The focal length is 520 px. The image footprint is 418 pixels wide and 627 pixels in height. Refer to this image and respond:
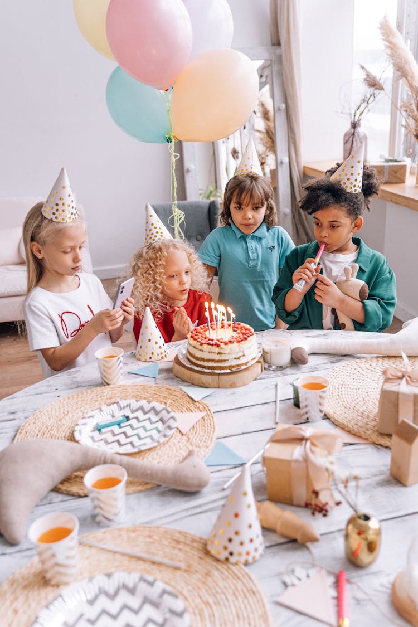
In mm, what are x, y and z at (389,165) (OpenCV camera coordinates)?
(1241, -1013, 3539)

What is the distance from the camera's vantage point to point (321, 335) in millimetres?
1660

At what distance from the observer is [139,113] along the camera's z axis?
92.4 inches

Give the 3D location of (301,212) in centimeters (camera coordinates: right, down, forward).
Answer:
(78, -86, 435)

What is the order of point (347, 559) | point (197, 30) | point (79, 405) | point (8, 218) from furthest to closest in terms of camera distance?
point (8, 218), point (197, 30), point (79, 405), point (347, 559)

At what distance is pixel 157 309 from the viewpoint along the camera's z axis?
6.37 ft

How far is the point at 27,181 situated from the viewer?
4406 millimetres

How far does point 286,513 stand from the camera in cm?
89

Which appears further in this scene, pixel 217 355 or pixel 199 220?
pixel 199 220

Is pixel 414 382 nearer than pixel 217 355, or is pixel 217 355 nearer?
pixel 414 382

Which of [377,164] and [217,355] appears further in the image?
[377,164]

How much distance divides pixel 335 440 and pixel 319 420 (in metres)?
0.26

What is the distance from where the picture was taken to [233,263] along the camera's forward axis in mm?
2398

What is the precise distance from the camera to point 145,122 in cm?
236

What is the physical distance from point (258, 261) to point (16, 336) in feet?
7.35

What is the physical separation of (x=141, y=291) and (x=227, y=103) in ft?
2.74

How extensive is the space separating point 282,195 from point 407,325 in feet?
9.59

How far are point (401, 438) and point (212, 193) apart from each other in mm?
3677

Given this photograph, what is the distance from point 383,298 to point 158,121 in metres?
1.30

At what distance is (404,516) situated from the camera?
0.90m

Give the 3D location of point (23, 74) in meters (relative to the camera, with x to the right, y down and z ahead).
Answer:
(-1.49, -1.92, 4.14)

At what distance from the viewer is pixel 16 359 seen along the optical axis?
3443 mm

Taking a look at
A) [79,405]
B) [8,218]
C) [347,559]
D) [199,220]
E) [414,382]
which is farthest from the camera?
[8,218]
